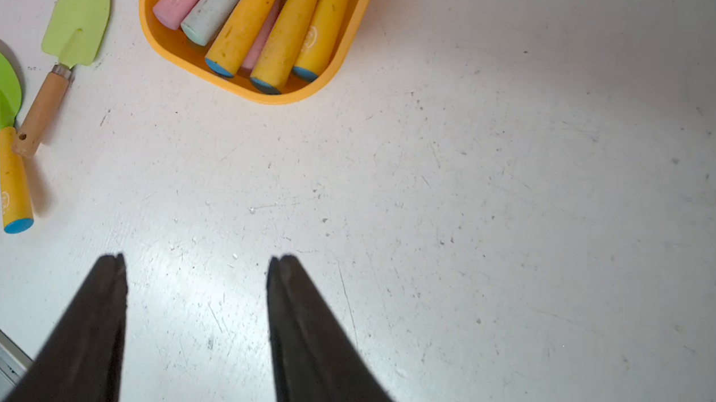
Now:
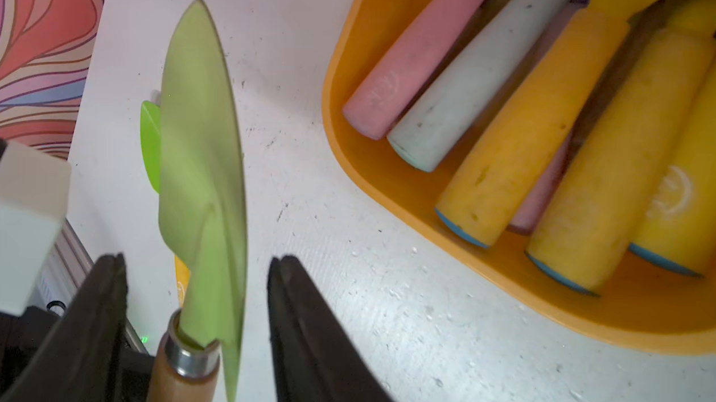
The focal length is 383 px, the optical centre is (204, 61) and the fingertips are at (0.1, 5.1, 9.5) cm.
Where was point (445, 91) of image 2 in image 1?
out of view
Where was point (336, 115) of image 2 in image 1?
[148, 13]
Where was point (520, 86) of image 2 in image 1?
out of view
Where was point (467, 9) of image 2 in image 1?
out of view
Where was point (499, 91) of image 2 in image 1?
out of view
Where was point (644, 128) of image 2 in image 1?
[300, 3]
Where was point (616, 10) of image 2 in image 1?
out of view
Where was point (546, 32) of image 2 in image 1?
out of view
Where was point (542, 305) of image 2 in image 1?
[252, 95]
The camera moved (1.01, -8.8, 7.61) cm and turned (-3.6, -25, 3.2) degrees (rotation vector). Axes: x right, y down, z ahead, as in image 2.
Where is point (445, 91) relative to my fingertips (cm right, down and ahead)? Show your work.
In image 1: out of view, so can't triangulate
Estimated depth ≈ 19.1 cm
Right of the camera = (x - centre x) * depth / focal length = (445 - 204) * 19.1 / 383 = 12.0 cm
Down from the camera = (y - centre y) * depth / focal length = (91 - 61) * 19.1 / 383 = 1.5 cm
Offset = (right, down, depth) - fingertips = (12.0, 1.5, 19.1) - (0.1, 5.1, 9.5) = (11.9, -3.6, 9.6) cm
Between the fingers? no
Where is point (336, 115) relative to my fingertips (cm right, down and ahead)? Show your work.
In image 1: (148, 13)
Lens distortion: small
Without the rotation = (148, 13) rotated by (3.6, 25, -3.2) degrees = (316, -15)
Disparity in y = -15 - 115 = -130 px
Pixels from centre = -15 - 61 = -76 px
Depth = (focal length * move down - pixels from centre * move ahead) / disparity = (383 * (-8.8) - (-76) * 7.61) / (-130) = (-3370.4 - (-578.36)) / (-130) = -2792.04 / (-130) = 21.5 cm
Right of the camera ≈ 7.4 cm
Down from the camera ≈ 2.8 cm
Offset = (right, down, depth) - fingertips = (7.4, 2.8, 21.5) - (0.1, 5.1, 9.5) = (7.3, -2.3, 12.0) cm
Between the fingers? no
